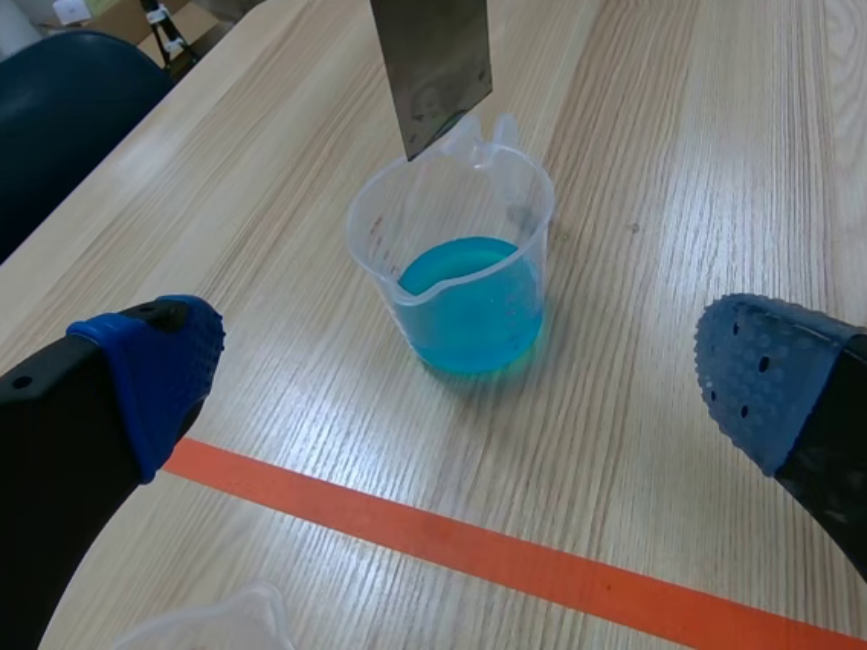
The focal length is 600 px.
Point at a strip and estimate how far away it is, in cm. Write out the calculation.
Location: (649, 604)
Edge pixels: (514, 587), (527, 542)
Span in pixels = sqrt((527 - 514)^2 + (587 - 542)^2) = 47 px
Actual span ≈ 1.9 cm
Depth = focal length * actual span / span in pixels = 600 * 1.9 / 47 = 24.3 cm
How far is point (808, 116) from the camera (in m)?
0.37
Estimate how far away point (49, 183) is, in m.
0.58
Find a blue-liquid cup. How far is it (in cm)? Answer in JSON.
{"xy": [446, 229], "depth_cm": 33.5}
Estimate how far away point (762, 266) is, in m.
0.31
